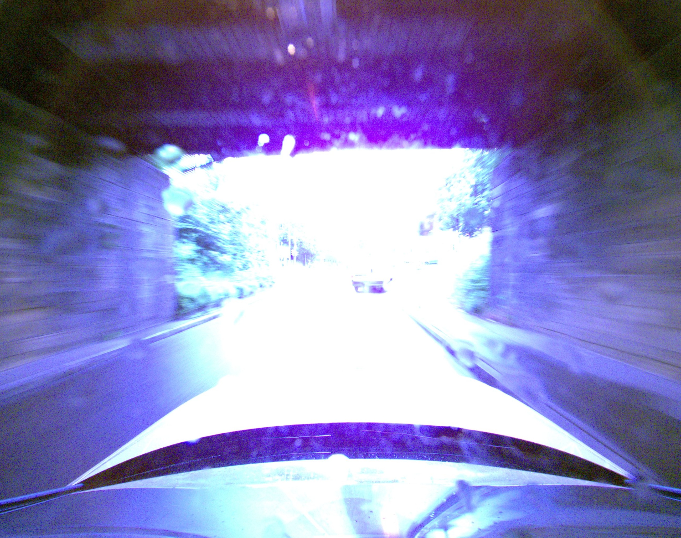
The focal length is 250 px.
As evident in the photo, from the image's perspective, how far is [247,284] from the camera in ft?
39.3

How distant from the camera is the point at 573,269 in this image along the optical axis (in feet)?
14.2

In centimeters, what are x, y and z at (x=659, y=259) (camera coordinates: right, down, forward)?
(385, -9, 312)

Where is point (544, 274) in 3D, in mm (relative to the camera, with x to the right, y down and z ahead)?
(3885, 144, 4977)

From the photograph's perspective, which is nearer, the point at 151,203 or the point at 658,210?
the point at 658,210

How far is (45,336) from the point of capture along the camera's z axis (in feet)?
13.4

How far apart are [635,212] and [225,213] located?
1564 cm

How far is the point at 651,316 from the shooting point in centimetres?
318

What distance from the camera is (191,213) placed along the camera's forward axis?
10.6 m

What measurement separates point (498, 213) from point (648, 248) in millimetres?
3590

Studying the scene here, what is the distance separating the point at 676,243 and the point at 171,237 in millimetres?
9642

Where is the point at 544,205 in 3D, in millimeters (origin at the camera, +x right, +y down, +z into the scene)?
(3923, -1200, 5021)

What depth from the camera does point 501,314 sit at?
6.13 metres

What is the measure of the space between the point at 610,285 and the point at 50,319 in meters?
8.65

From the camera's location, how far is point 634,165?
11.2ft

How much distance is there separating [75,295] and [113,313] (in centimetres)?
84

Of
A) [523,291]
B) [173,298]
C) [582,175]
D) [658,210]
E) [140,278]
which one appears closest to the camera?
[658,210]

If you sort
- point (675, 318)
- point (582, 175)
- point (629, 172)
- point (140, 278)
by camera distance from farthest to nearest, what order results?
point (140, 278)
point (582, 175)
point (629, 172)
point (675, 318)

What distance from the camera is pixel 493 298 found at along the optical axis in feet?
22.1

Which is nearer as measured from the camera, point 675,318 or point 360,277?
point 675,318

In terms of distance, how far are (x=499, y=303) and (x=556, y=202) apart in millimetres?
2692

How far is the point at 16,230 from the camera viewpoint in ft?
12.4

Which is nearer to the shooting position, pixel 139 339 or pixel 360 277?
pixel 139 339
